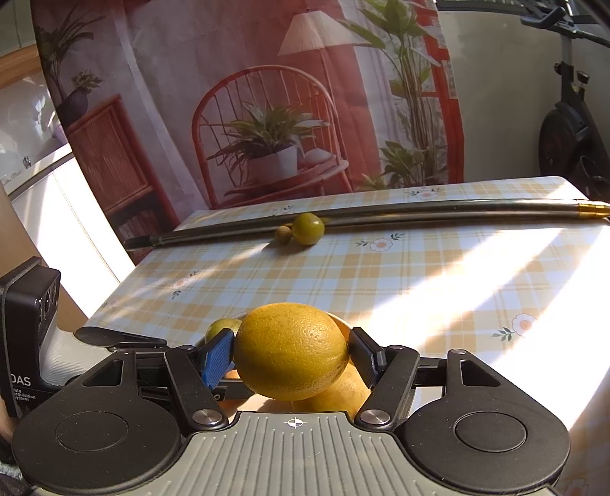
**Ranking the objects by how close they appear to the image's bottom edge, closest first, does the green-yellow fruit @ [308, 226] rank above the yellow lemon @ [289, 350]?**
no

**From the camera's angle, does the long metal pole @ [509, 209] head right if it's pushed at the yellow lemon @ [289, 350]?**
no

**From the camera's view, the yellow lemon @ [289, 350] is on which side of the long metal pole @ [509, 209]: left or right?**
left

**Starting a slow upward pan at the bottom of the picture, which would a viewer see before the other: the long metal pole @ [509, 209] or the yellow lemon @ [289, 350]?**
the yellow lemon

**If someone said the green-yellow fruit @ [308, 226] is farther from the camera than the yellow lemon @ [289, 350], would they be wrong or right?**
right

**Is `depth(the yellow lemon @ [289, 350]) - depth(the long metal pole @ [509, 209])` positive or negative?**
negative

